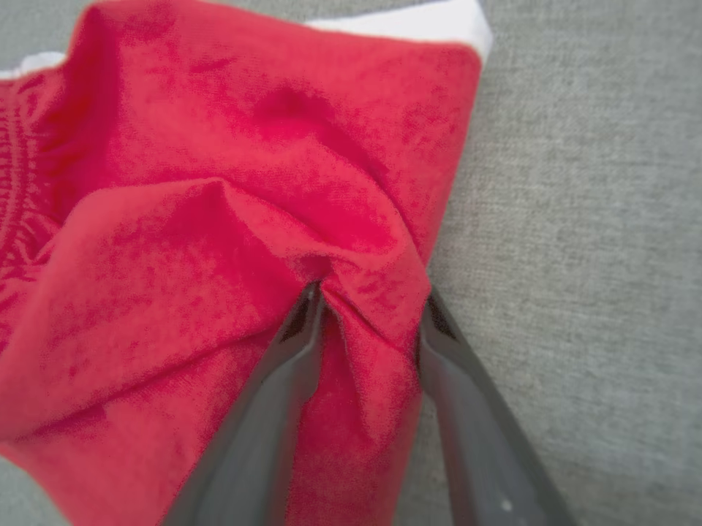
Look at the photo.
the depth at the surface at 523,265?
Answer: 90mm
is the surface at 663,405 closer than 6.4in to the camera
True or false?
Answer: true
